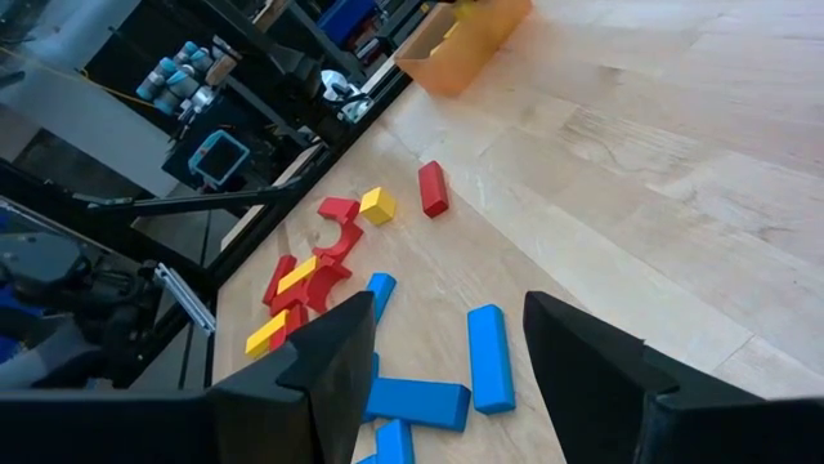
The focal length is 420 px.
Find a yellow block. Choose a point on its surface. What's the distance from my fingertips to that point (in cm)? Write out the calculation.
Where the fingertips would meet: pixel (454, 305), depth ≈ 10.9 cm
Yellow block: pixel (379, 205), depth ≈ 49.7 cm
Ahead = object depth - fingertip depth = 49.7 - 10.9 = 38.8 cm
Right of the fingertips ≈ -5.2 cm
Down from the fingertips ≈ -5.3 cm
Distance = √(ahead² + right² + down²) = √(38.8² + (-5.2)² + (-5.3)²) = 39.5 cm
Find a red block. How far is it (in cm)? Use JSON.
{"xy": [430, 173], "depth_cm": 47.6}
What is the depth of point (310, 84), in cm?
64.5
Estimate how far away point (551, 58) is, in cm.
47.4
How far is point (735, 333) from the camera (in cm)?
21.8
